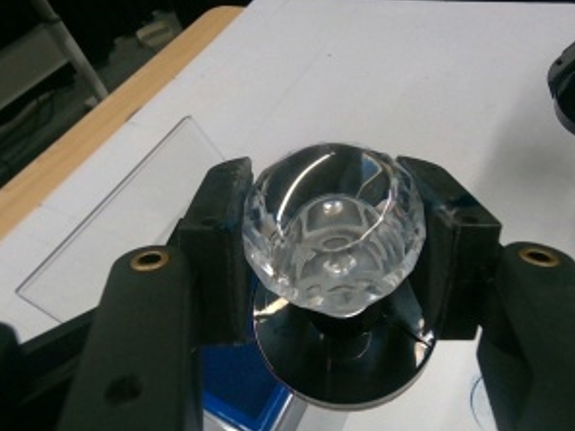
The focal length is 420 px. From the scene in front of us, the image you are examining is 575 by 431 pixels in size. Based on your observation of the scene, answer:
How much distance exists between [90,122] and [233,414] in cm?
40.6

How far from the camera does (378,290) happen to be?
8.8cm

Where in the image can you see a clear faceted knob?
[333, 227]

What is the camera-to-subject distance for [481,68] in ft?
1.24

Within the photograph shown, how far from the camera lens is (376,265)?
8.8 cm

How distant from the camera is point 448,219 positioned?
0.267 feet

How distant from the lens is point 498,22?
41.8cm

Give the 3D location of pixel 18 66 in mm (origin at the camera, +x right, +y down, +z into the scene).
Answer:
(-984, -546, 1571)

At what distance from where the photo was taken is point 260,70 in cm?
45.7

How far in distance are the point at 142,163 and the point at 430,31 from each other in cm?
33.9

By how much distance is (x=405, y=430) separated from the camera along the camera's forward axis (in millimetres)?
209

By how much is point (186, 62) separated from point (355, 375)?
0.51 m

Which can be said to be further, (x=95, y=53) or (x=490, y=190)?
(x=95, y=53)

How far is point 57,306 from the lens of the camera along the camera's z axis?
220mm

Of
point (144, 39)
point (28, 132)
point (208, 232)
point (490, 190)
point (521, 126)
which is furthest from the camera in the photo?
point (144, 39)

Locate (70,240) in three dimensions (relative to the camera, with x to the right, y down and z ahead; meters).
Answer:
(-0.112, 0.013, 0.221)

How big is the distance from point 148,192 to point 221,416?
13.3 centimetres

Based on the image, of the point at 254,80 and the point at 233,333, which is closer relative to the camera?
the point at 233,333
